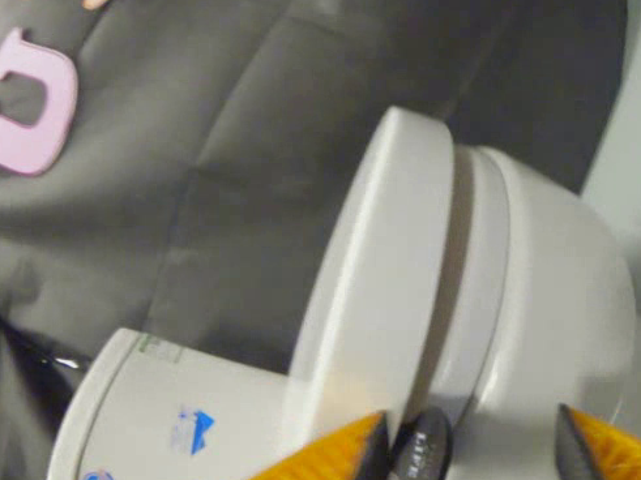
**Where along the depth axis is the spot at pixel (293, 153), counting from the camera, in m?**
Its depth is about 0.712 meters.

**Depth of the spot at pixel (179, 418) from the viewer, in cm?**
It's 47.8 centimeters away.

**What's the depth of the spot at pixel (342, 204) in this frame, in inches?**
Close to 28.9 inches.

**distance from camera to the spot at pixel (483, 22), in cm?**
Roughly 63.1 centimeters.

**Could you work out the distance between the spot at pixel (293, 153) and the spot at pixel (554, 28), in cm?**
Estimated: 55.1 centimeters.

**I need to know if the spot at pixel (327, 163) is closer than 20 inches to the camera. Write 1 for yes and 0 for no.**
0

